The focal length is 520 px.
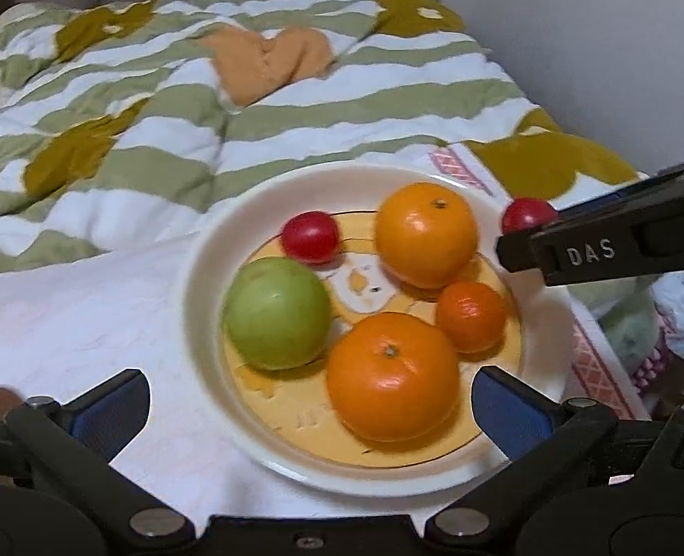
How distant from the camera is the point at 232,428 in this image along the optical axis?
20.2cm

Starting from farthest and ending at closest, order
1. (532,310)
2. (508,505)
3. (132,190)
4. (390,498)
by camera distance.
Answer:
1. (132,190)
2. (532,310)
3. (390,498)
4. (508,505)

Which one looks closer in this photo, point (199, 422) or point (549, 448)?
point (549, 448)

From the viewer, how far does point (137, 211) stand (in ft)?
1.755

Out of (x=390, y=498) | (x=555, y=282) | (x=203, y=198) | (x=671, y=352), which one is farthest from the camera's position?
(x=671, y=352)

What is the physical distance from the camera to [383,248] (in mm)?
270

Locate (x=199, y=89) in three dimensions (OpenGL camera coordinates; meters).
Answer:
(-0.198, 0.264, -0.675)

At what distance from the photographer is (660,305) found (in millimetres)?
646

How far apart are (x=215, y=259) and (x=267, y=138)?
1.532ft

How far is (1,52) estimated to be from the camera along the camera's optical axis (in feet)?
2.695

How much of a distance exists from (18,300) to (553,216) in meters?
0.311

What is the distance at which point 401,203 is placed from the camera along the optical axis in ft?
0.875

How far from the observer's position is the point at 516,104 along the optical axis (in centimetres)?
70.3

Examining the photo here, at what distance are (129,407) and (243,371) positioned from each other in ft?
0.413

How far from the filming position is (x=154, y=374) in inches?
9.91

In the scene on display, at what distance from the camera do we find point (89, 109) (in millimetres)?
709

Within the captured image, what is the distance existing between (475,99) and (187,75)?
43.2 centimetres

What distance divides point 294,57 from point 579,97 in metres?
0.519

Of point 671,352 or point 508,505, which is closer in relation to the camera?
point 508,505

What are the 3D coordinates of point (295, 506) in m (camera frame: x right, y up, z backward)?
(-0.020, -0.102, -0.215)

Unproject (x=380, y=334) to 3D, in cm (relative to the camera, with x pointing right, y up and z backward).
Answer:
(1.6, -2.4, -21.7)

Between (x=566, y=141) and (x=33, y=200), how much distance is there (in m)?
0.664

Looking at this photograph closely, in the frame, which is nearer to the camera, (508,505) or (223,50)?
(508,505)
